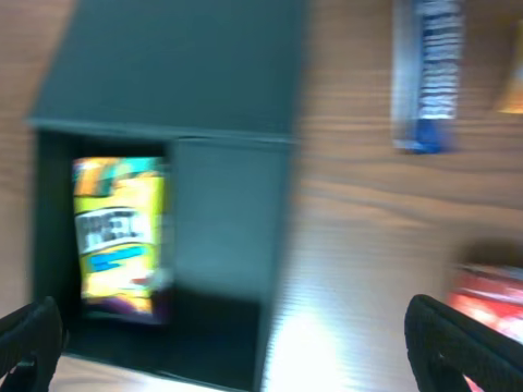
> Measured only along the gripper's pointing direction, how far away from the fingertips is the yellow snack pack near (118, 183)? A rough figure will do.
211 millimeters
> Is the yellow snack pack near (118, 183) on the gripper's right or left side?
left
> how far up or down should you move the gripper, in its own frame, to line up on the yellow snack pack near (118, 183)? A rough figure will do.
down: 48 millimeters
